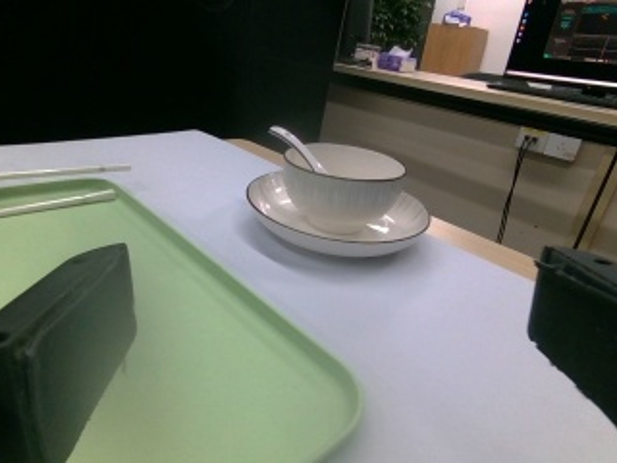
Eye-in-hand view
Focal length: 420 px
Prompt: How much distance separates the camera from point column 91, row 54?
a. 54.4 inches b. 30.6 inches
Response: b

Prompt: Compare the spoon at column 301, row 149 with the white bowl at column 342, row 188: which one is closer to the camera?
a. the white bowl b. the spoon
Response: a

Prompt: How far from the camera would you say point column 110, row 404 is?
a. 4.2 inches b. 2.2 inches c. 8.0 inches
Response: c

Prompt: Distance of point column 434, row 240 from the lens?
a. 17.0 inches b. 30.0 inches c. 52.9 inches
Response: a

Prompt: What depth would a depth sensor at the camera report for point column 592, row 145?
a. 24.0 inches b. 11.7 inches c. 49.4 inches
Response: c

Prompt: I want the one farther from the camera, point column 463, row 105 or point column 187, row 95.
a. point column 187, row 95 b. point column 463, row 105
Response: b

